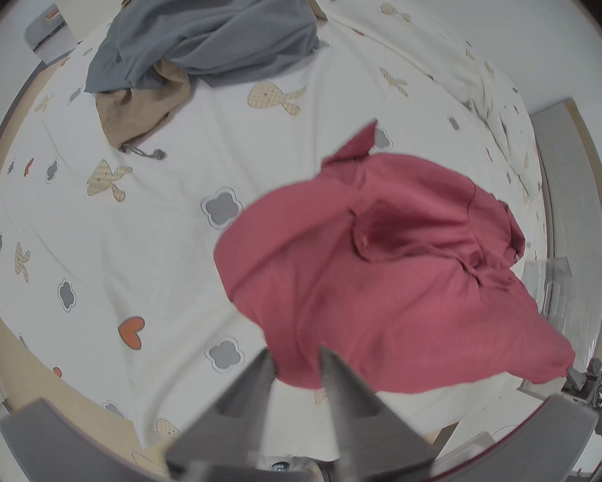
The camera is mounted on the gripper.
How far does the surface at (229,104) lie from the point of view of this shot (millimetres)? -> 212 mm
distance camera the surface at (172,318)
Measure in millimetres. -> 173 mm
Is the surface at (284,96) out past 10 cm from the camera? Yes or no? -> yes
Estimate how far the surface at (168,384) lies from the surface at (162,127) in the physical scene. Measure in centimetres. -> 33.1 cm
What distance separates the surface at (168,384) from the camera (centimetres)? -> 15.8 cm
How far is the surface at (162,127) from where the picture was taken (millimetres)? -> 190 mm
